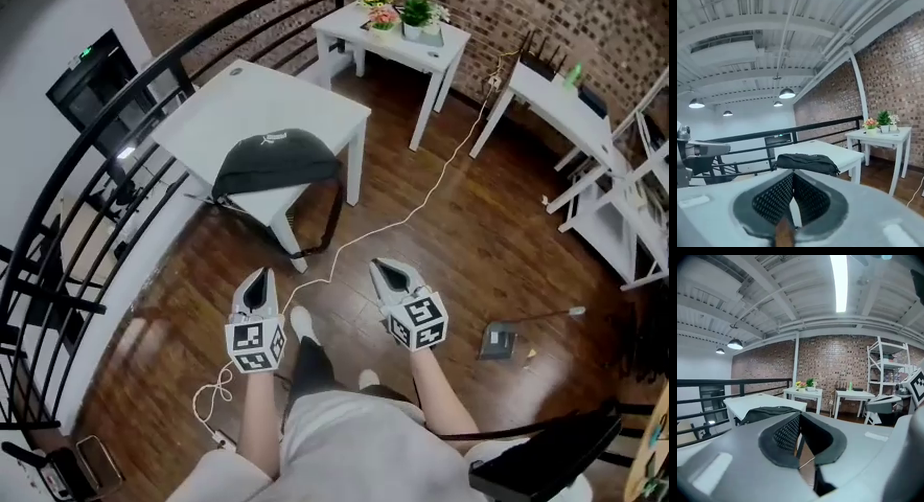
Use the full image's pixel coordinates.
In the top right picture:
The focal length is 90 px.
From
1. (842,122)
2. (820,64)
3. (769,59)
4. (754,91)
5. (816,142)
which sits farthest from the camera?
(754,91)

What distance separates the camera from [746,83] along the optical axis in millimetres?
3427

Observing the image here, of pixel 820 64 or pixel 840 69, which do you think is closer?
pixel 840 69

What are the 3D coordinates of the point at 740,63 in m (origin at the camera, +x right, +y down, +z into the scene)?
(-1.393, -1.430, 1.743)

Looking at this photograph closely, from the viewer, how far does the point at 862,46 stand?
4.732 ft

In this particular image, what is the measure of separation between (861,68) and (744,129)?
6.193 m

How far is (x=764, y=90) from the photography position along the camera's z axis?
4.484m

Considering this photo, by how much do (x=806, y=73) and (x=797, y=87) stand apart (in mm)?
1855

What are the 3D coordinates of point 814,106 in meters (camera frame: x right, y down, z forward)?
(0.600, -0.726, 3.939)

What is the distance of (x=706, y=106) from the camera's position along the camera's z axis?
13.474ft

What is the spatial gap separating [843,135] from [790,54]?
8.591 feet

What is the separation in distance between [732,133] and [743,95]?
257.6cm

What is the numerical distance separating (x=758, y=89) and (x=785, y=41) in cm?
317.0

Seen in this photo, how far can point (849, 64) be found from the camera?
1.944 metres

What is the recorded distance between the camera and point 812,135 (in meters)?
4.596

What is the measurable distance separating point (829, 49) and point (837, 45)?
36.7 centimetres

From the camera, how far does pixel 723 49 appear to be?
1161 millimetres

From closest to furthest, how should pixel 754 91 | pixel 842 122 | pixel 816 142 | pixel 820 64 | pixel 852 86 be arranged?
1. pixel 816 142
2. pixel 842 122
3. pixel 852 86
4. pixel 820 64
5. pixel 754 91

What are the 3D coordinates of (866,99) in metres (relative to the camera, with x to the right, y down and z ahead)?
(1.394, -0.497, 1.748)

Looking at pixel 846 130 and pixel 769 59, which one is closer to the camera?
pixel 846 130

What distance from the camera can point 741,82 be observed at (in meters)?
3.217

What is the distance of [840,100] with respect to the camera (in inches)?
98.85
